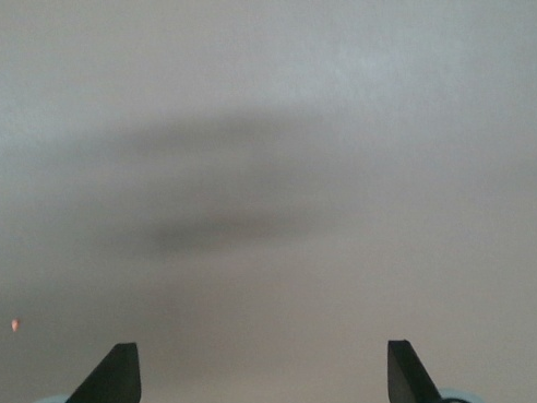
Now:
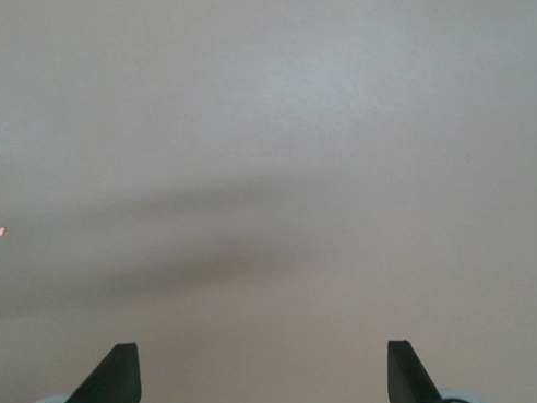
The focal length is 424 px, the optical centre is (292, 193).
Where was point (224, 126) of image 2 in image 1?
[277, 208]
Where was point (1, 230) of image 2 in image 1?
[14, 323]
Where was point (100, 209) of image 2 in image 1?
[128, 301]
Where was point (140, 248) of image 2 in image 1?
[174, 346]
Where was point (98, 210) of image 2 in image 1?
[125, 302]
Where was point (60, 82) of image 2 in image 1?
[77, 154]
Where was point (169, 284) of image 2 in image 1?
[209, 386]
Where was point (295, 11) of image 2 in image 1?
[371, 66]
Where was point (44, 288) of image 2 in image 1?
[64, 386]
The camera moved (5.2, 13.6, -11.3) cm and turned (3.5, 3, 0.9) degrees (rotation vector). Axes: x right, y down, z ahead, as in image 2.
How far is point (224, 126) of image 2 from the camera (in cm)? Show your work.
In image 1: (277, 208)
Lens distortion: small
Corrected for the turn = (277, 208) rotated by (-3.5, -3, -0.9) degrees = (255, 235)
Shift in y = 235 - 126 = 109 px
Pixels from centre = 235 - 193 = 42 px
Depth = (focal length × move down - pixels from centre × move ahead) / shift = (424 × 13.6 - 42 × (-11.3)) / 109 = (5766.4 - (-474.6)) / 109 = 6241 / 109 = 57.3 cm
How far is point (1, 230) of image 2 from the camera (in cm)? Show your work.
In image 1: (14, 323)
Lens distortion: small
Corrected for the turn = (14, 323) rotated by (-3.5, -3, -0.9) degrees = (-23, 362)
Shift in y = 362 - 230 = 132 px
Pixels from centre = 362 - 193 = 169 px
Depth = (focal length × move down - pixels from centre × move ahead) / shift = (424 × 13.6 - 169 × (-11.3)) / 132 = (5766.4 - (-1909.7)) / 132 = 7676.1 / 132 = 58.2 cm
